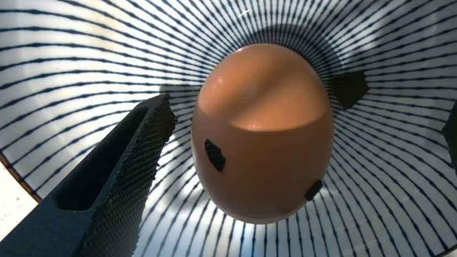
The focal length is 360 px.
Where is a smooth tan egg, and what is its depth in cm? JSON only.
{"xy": [262, 134], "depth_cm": 9.5}
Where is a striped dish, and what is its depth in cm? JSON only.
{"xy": [29, 16], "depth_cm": 10.8}
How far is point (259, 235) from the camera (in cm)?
16.3
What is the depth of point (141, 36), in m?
0.120
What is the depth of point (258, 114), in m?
0.094
